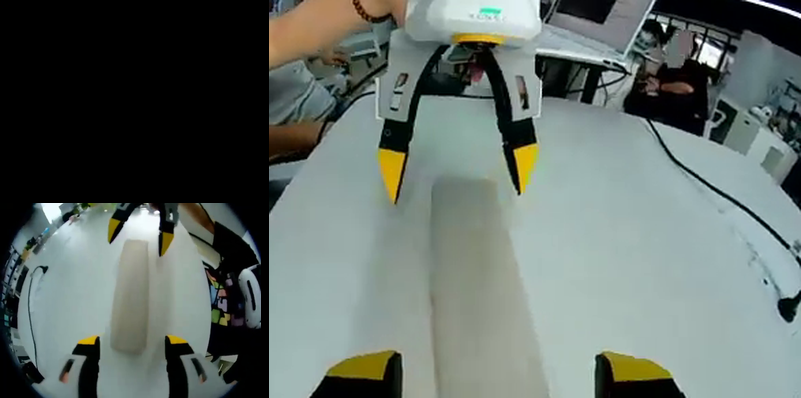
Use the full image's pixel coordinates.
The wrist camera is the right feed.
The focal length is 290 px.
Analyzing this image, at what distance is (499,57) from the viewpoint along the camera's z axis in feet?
0.600

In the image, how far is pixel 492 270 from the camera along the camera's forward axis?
0.698 ft

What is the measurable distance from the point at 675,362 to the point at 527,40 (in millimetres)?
242

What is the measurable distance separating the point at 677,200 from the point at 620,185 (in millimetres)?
97

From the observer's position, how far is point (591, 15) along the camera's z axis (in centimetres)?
57.4

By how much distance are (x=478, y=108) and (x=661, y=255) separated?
1.167 ft

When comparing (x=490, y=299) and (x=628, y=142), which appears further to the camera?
(x=628, y=142)

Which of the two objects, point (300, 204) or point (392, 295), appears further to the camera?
point (300, 204)

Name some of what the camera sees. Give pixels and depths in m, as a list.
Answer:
- laptop [592, 4]: 0.571 m
- cutlery case [483, 310]: 0.185 m

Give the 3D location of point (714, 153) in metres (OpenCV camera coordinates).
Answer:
(0.473, -0.131, 0.645)

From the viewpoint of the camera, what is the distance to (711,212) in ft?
1.258

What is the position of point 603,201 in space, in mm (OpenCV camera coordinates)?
(79, 2, 324)

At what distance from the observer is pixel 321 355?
0.123 meters

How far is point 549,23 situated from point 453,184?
2.143ft

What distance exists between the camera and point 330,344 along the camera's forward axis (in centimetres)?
13.2

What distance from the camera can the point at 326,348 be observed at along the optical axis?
128 mm

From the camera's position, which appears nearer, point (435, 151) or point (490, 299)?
point (490, 299)

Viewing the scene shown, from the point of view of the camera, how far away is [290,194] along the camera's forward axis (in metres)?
0.216
